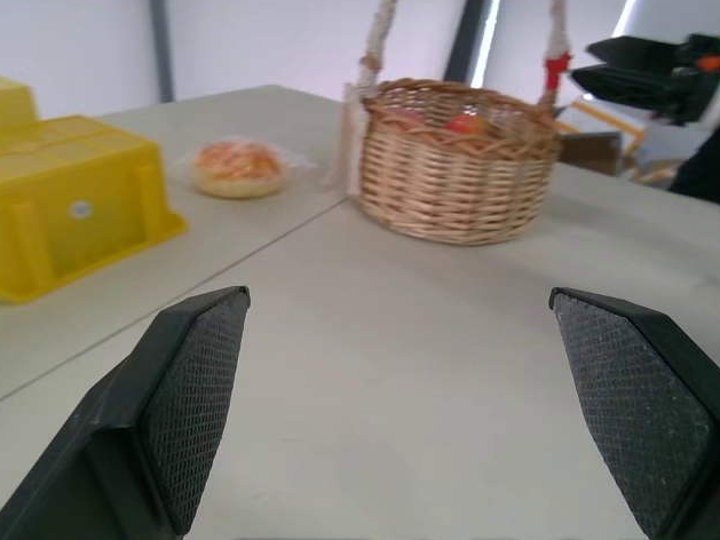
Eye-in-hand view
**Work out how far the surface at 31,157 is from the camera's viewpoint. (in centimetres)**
30 centimetres

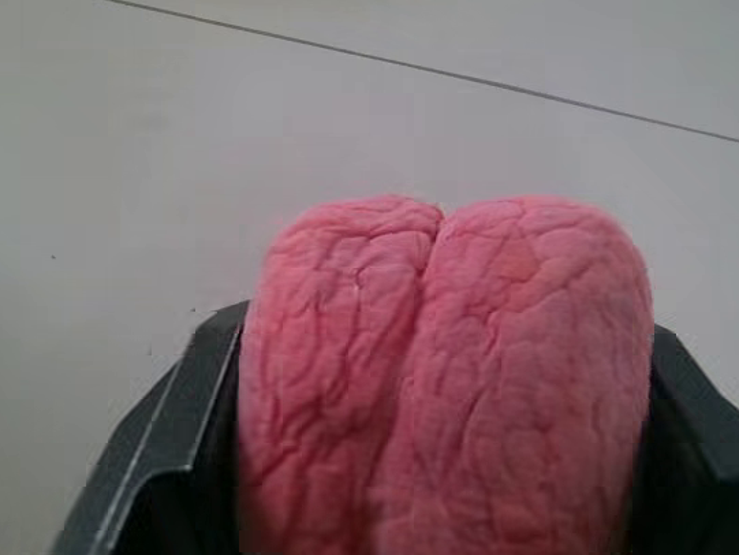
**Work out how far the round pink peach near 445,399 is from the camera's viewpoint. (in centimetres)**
6 centimetres

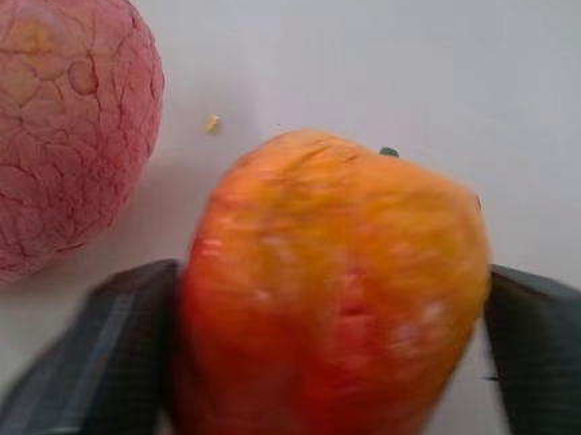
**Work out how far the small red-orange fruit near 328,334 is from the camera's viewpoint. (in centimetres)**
7 centimetres

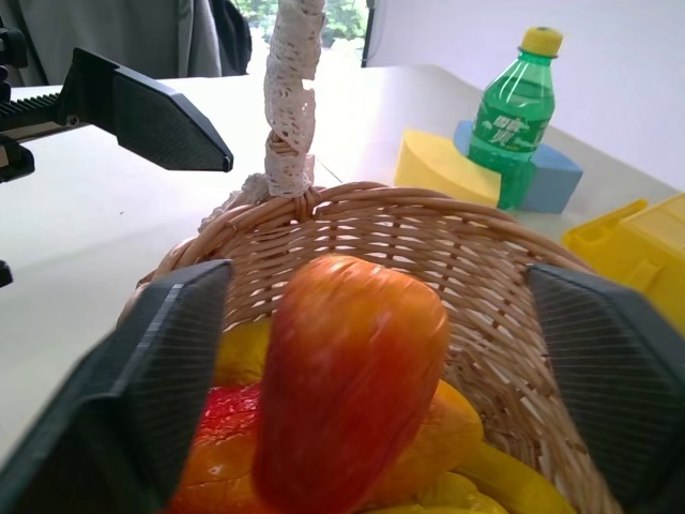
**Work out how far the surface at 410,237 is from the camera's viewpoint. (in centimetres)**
22 centimetres

